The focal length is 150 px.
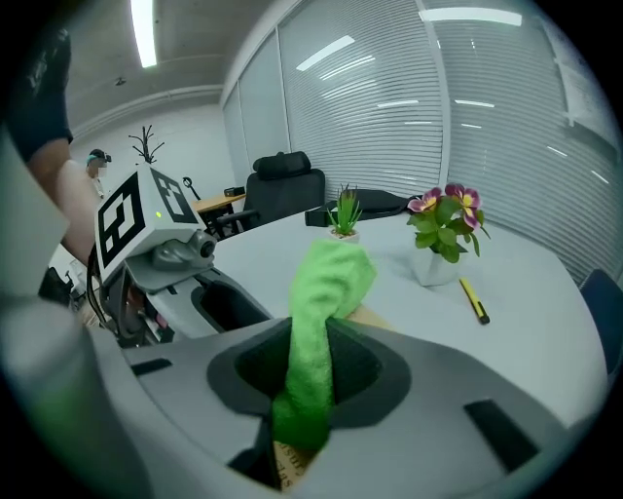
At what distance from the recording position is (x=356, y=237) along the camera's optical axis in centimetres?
27.2

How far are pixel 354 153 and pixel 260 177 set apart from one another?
610mm

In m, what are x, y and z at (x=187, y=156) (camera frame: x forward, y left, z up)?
(1.969, 2.278, 1.666)

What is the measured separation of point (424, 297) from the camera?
0.581 feet

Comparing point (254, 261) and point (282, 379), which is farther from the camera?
point (254, 261)

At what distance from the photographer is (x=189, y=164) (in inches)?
80.48

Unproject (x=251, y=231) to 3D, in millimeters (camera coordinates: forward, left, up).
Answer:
(460, 194, 50)

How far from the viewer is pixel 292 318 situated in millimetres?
98

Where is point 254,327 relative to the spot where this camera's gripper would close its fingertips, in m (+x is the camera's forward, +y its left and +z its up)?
(-0.023, 0.029, 0.001)

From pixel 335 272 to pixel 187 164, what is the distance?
3371mm

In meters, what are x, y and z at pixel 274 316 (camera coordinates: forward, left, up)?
(0.183, 0.048, -0.093)

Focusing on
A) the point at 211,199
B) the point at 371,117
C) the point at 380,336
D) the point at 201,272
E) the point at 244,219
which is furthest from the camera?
the point at 211,199

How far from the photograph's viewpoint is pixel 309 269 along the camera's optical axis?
118mm

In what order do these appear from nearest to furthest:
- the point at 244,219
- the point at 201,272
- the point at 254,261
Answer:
the point at 201,272 → the point at 254,261 → the point at 244,219

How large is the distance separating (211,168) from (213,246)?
3.239 m

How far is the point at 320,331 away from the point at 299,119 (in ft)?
4.214

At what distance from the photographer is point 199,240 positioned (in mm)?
111

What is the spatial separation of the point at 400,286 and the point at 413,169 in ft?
2.018

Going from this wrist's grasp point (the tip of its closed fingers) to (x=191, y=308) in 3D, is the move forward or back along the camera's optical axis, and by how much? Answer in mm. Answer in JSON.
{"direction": "back", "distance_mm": 31}

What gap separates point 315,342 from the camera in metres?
0.094

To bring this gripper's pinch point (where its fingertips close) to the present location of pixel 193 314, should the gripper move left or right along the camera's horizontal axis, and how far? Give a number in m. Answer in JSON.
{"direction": "left", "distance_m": 0.067}

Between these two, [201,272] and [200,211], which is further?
[200,211]

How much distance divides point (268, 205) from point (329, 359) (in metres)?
0.951

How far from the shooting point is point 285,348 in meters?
0.091

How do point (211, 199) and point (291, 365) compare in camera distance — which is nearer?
point (291, 365)

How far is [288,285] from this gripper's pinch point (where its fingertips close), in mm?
133

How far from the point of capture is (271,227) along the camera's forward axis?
471 millimetres
